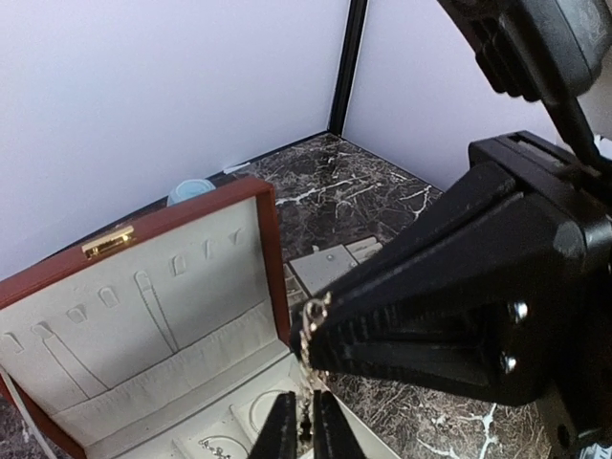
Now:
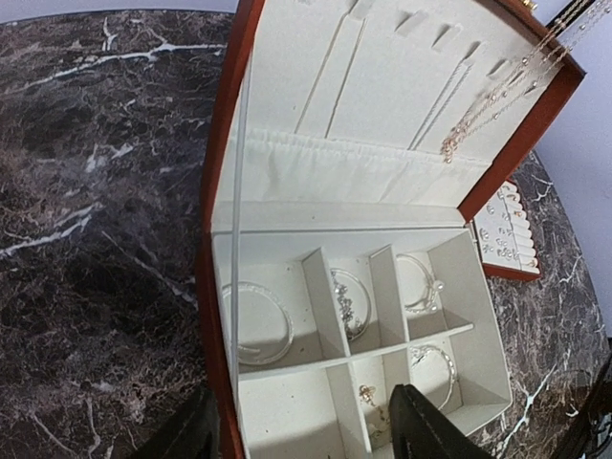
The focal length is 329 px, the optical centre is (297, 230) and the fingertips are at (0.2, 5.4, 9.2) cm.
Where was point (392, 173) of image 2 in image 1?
[180, 371]
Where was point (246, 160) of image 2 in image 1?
[76, 425]
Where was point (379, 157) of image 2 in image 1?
[155, 374]
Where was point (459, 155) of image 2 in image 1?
[223, 323]
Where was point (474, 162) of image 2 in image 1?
[247, 313]
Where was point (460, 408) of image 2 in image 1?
out of view
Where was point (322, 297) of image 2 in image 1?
out of view
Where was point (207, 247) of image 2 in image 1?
out of view
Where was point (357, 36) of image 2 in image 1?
[60, 342]
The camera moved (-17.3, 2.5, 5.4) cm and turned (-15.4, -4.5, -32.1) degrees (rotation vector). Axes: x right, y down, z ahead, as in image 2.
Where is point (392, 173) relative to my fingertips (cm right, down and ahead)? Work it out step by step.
Same point in image 1: (180, 371)
Lens distortion: too large to triangulate
Estimated depth ≈ 21.2 cm
Right of the camera ≈ 6.4 cm
Down from the camera ≈ -3.8 cm
From the fingertips = (right, down, depth) - fingertips = (6.4, -3.8, 21.2) - (0.2, 5.4, 9.2) = (6.2, -9.2, 12.0) cm
If I closed now, would that point be between the fingertips? no
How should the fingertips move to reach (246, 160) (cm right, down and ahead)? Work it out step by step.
Same point in image 1: (76, 425)
Lens distortion: too large to triangulate
Estimated depth ≈ 17.0 cm
Right of the camera = (x - centre x) · depth / focal length = (246 - 297) · 17.0 / 329 = -2.6 cm
Down from the camera = (y - centre y) · depth / focal length = (160 - 230) · 17.0 / 329 = -3.6 cm
From the fingertips = (right, down, depth) - fingertips = (-2.6, -3.6, 17.0) - (0.2, 5.4, 9.2) = (-2.8, -9.0, 7.8) cm
If I closed now, would that point be between the fingertips? no
